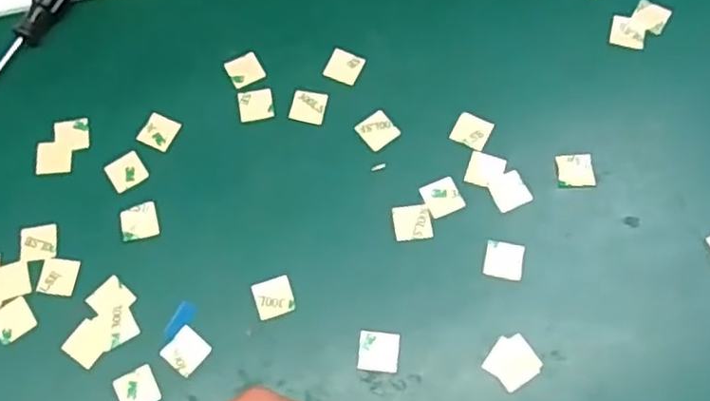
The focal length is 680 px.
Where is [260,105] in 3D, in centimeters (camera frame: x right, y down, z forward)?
(-4.4, -4.4, 31.8)

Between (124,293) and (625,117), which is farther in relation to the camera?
(625,117)

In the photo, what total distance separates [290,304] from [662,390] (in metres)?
0.151

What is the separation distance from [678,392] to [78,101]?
0.948 feet

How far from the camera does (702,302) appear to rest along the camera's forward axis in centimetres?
28.3

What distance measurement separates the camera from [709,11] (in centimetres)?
33.9

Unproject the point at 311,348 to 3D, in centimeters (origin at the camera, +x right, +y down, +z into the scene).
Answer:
(-1.7, 6.0, 27.4)

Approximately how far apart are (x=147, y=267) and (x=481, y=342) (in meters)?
0.142

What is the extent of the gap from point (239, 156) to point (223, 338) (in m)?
0.083

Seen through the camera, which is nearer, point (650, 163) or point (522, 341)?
point (522, 341)

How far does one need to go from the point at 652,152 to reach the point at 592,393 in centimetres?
11.1

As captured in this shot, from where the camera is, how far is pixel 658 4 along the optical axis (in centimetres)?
33.8

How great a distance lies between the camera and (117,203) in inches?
11.69

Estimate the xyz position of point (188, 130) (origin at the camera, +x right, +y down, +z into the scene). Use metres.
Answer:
(-0.076, -0.032, 0.312)

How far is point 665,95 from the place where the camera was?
322 millimetres

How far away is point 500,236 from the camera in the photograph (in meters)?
0.292

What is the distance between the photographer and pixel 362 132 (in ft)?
1.023

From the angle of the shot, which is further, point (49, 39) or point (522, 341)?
point (49, 39)

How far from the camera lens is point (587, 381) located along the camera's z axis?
0.272 metres

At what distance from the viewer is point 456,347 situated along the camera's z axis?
27.4cm

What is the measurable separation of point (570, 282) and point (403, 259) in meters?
0.069
